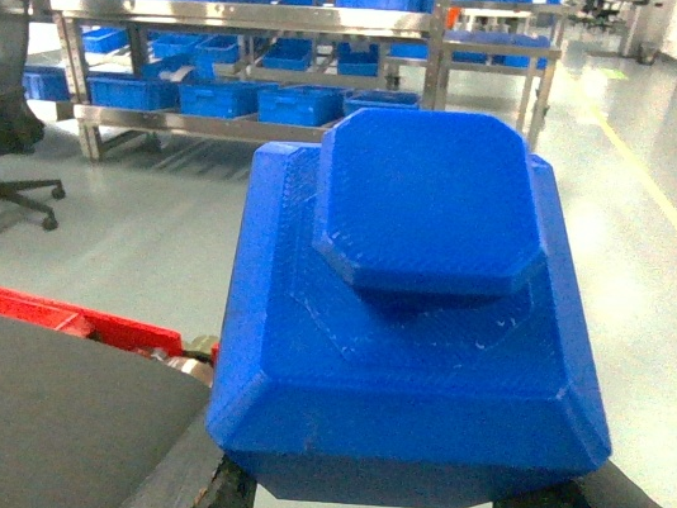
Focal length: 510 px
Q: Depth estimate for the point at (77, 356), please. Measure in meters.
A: 0.418 m
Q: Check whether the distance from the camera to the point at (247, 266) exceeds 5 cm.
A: yep
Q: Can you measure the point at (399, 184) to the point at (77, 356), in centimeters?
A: 42.9 cm
